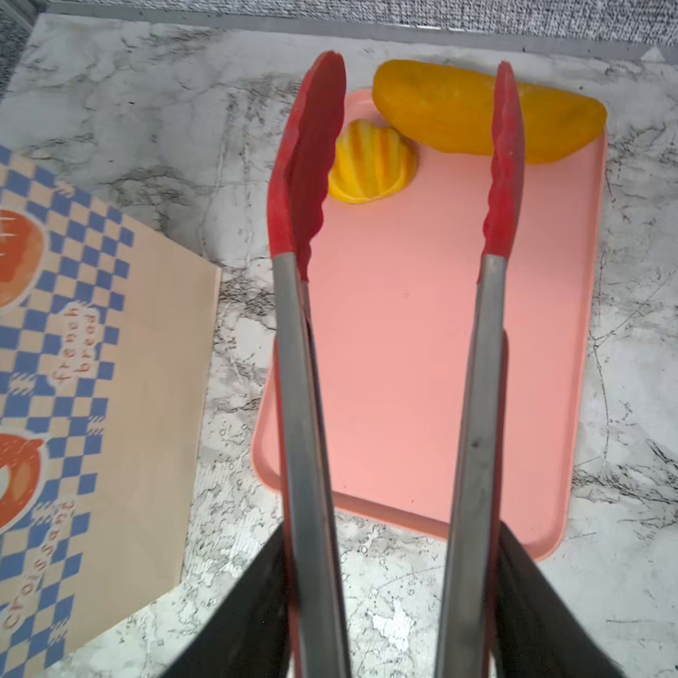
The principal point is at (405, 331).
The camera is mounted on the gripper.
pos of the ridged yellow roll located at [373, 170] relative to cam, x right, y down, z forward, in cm (-1.8, -13.3, 34.6)
